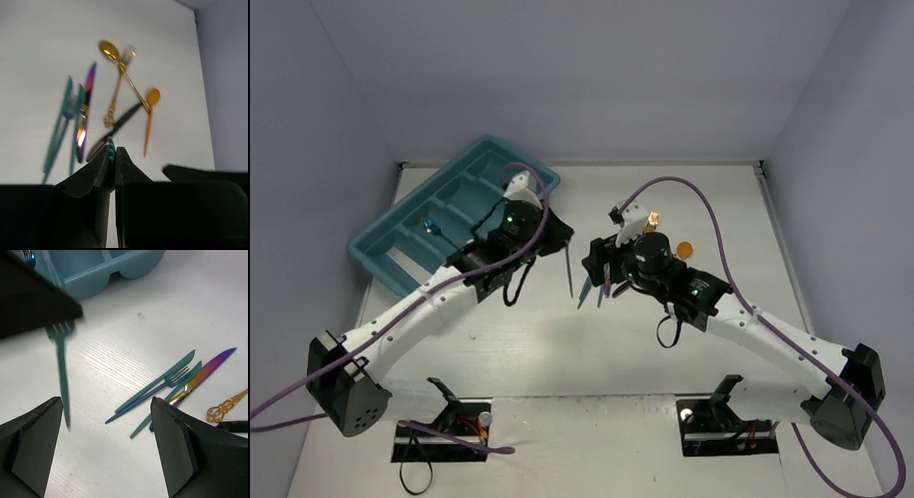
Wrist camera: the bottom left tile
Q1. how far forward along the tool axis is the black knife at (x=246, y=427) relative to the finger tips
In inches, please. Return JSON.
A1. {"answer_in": 2.5}

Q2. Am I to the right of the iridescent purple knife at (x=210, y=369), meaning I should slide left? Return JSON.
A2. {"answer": false}

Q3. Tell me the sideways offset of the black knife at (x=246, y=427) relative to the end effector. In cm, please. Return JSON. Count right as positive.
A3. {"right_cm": 22.4}

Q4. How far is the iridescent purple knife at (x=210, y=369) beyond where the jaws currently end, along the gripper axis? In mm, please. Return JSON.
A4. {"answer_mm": 160}

